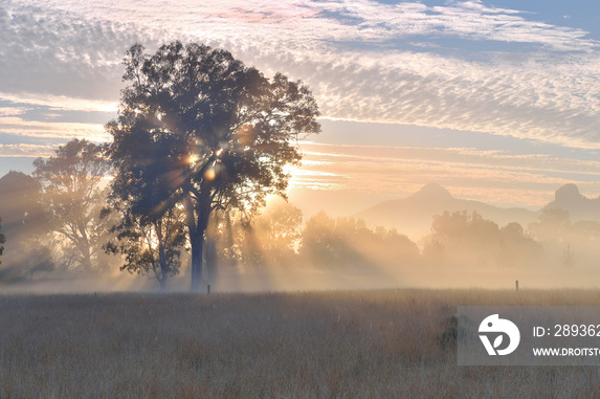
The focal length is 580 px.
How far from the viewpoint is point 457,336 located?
11771mm

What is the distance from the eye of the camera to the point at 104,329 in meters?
14.1

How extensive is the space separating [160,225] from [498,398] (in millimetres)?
36087

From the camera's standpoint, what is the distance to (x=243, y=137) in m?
35.0

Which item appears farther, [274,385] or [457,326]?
[457,326]

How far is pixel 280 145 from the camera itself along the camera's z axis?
117 feet

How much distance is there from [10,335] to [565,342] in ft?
38.5

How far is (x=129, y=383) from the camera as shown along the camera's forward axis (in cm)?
775

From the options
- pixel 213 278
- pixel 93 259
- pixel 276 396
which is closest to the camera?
pixel 276 396

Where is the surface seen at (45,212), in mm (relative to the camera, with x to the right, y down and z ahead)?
(-27126, 1330, 62016)

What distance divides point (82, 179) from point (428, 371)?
58.3 meters

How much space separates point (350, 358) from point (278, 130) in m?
27.3

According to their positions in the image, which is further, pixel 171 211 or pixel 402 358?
pixel 171 211

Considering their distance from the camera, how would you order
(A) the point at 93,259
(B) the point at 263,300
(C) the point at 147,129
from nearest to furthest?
(B) the point at 263,300 → (C) the point at 147,129 → (A) the point at 93,259

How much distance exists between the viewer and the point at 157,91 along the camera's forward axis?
3564 centimetres

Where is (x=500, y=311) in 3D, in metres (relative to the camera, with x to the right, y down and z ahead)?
(5.56, 3.11, 16.44)

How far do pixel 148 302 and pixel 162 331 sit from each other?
28.7 feet

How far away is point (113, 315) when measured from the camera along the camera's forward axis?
17.0 metres

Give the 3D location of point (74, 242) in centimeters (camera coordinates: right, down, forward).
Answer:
(-2499, 475, 6471)

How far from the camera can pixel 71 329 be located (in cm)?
1391

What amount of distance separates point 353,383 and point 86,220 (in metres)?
60.2

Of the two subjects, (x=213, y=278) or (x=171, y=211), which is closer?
(x=171, y=211)

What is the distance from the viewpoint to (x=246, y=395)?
7.49 meters
